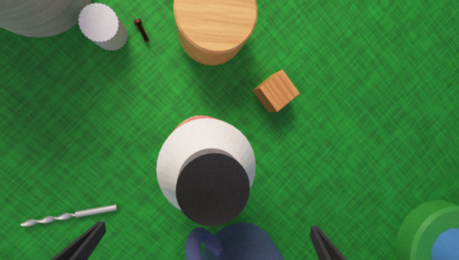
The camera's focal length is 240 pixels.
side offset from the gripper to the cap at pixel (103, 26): Left: 8 cm.
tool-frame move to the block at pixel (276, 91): Right: 5 cm, up: 4 cm, forward: 11 cm.
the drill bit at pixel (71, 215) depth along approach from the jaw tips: 8 cm.
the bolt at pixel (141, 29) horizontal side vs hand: Left.
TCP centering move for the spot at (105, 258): Left: 10 cm, down: 10 cm.
